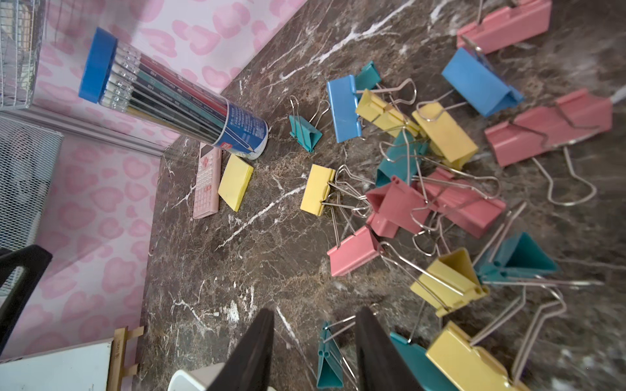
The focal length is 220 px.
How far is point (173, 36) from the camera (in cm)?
42.3
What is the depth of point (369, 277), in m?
0.206
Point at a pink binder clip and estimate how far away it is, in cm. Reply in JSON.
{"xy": [509, 25], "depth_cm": 15.4}
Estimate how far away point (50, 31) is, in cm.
40.1
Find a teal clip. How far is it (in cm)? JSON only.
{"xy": [329, 361], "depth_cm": 17.1}
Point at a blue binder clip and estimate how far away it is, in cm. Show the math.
Position in the image: (468, 72)
Edge pixels: (454, 54), (503, 109)
Apparent size = sqrt((503 - 454)**2 + (109 - 54)**2) = 74 px
Physical size ~ 5.2 cm
Depth = focal length * physical size / apparent size = 220 * 5.2 / 74 = 15.5 cm
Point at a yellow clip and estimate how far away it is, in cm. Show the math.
Position in the image: (320, 175)
Edge pixels: (309, 212), (324, 167)
Apparent size = sqrt((324 - 309)**2 + (212 - 167)**2) = 47 px
Physical size ~ 5.0 cm
Depth = focal length * physical size / apparent size = 220 * 5.0 / 47 = 23.4 cm
